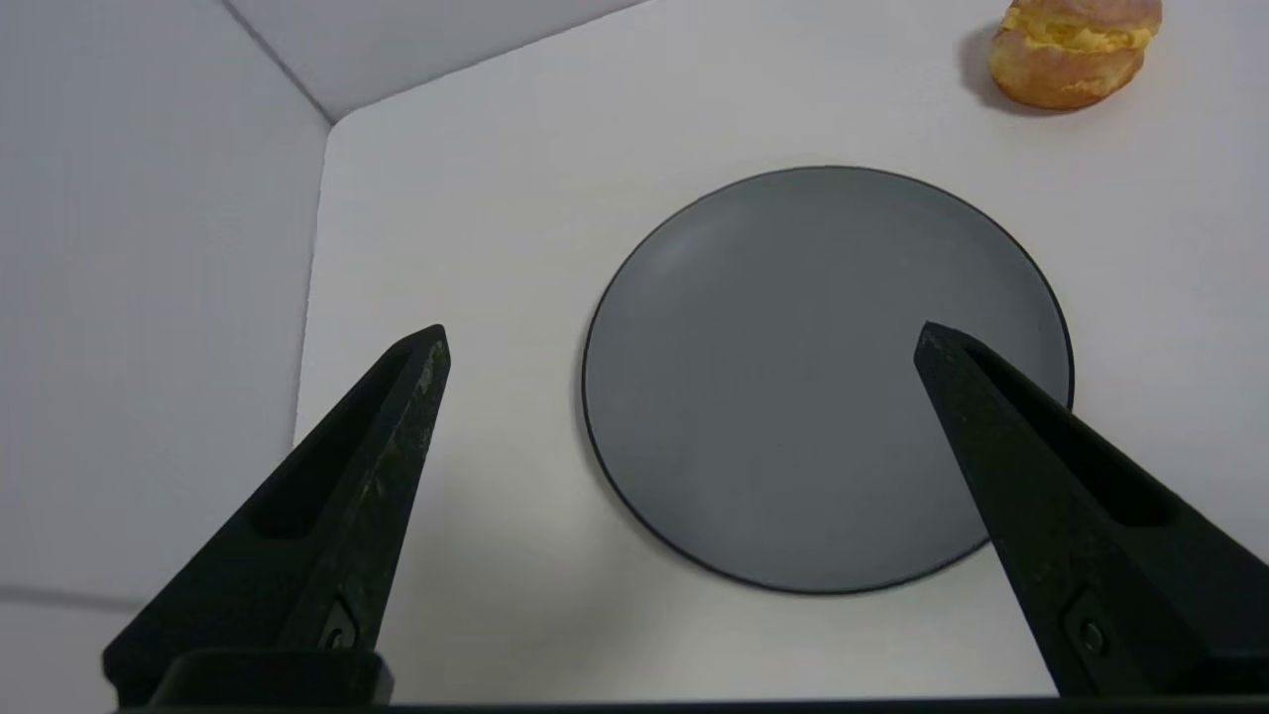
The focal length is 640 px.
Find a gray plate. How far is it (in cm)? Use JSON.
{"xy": [794, 298], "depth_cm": 33.7}
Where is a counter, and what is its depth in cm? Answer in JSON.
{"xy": [476, 179], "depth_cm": 46.3}
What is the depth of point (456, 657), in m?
0.317
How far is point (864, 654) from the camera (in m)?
0.267
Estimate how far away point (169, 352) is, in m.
0.349
